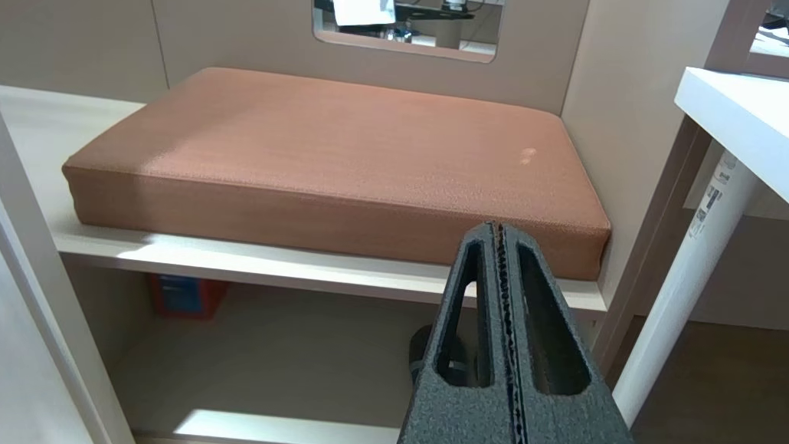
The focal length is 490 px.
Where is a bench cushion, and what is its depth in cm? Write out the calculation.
Position in the image: (324, 148)
Endpoints: (94, 139), (598, 197)
Apparent size = √((598 − 94)² + (197 − 139)²) = 507 px
True size ≈ 67.8 cm
Depth = focal length × true size / apparent size = 490 × 67.8 / 507 = 65.5 cm
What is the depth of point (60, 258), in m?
0.54
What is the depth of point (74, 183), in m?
0.60
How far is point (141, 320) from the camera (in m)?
0.95
